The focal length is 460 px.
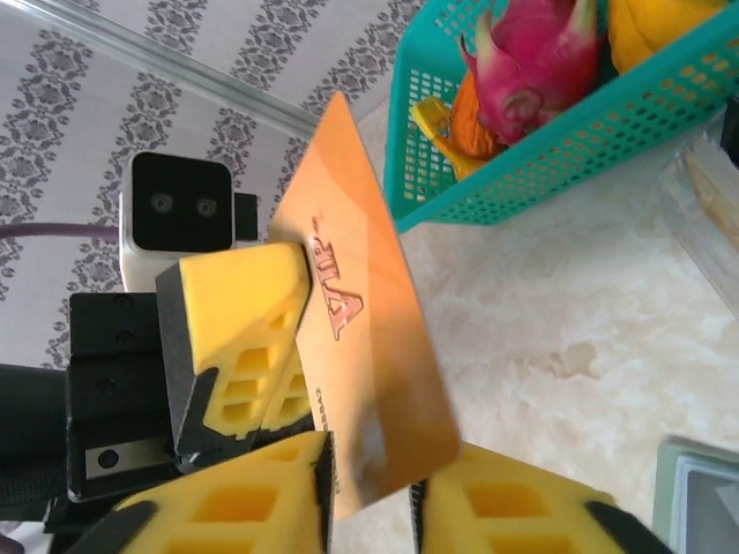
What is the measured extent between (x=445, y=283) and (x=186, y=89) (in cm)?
59.1

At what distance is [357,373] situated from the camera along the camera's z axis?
9.3cm

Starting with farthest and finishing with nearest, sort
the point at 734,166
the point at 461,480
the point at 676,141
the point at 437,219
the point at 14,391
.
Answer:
the point at 437,219 > the point at 676,141 > the point at 734,166 > the point at 14,391 > the point at 461,480

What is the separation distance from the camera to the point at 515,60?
33.6 cm

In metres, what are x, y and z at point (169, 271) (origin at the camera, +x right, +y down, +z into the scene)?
(-0.060, -0.003, 0.135)

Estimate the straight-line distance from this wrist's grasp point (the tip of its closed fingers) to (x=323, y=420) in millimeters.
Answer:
17

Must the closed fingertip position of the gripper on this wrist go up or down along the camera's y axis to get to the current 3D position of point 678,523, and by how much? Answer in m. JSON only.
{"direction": "down", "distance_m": 0.100}

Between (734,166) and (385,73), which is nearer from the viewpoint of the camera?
(734,166)

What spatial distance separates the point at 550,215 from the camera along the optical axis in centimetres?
39.5

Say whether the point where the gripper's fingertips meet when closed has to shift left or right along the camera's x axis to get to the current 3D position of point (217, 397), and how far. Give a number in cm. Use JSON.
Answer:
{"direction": "left", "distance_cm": 4.3}

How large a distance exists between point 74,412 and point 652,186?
362 mm

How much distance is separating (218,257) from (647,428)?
287mm

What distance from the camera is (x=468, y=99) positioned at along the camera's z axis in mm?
427

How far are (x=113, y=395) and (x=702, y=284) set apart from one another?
0.318 m

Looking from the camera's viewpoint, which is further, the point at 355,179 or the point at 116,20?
the point at 116,20

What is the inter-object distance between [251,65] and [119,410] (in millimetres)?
727

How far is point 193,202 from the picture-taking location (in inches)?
7.60

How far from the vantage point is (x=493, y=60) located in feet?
1.124

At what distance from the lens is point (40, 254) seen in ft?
2.130

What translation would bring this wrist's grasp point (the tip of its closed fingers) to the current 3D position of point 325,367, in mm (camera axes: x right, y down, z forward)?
(-11, -15, 13)

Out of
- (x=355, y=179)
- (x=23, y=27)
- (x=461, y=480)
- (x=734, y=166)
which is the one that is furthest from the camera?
(x=23, y=27)

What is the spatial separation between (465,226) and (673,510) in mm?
311

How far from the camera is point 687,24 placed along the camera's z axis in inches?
10.64

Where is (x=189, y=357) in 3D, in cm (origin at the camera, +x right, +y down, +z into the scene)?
(-4.6, 1.9, 11.7)

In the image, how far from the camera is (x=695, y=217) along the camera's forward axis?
0.245 metres

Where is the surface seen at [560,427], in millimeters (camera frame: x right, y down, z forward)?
(141, 107, 333)
